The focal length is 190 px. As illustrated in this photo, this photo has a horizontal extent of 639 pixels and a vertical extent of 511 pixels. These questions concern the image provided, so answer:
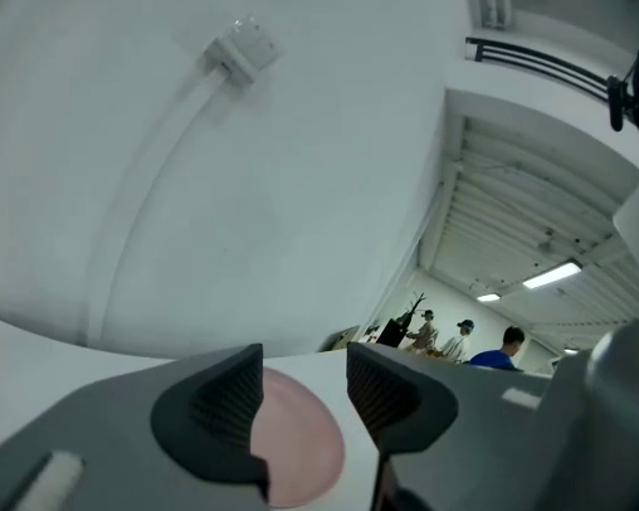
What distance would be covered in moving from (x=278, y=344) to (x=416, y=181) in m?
1.220

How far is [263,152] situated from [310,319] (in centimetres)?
65.6

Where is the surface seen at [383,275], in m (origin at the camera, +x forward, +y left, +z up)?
(1.448, -0.498, -0.153)

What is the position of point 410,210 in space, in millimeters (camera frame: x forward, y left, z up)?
(1282, -658, 319)

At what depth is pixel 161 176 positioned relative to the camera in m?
0.208

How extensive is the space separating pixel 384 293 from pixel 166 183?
194.2 centimetres

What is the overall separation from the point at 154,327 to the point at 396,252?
5.139 feet

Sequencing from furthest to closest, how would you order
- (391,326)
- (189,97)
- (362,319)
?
(391,326) → (362,319) → (189,97)

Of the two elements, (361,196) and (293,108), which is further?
(361,196)

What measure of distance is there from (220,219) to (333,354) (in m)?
0.632

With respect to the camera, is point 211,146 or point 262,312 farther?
point 262,312

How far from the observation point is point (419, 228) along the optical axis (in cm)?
187.7

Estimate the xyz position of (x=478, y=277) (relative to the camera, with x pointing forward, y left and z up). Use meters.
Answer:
(3.826, -3.811, -0.526)

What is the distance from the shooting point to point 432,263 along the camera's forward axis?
4.855 meters

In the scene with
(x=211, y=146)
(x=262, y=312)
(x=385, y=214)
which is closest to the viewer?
(x=211, y=146)

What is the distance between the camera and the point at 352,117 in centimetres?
44.3

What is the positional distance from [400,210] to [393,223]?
100mm

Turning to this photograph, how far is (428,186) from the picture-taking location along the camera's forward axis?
146.7 centimetres

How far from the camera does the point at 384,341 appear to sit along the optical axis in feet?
10.656

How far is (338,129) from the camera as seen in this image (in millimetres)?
426

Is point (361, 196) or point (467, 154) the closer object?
point (361, 196)

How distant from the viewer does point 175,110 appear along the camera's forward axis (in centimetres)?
17.9

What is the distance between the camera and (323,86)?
0.334 meters
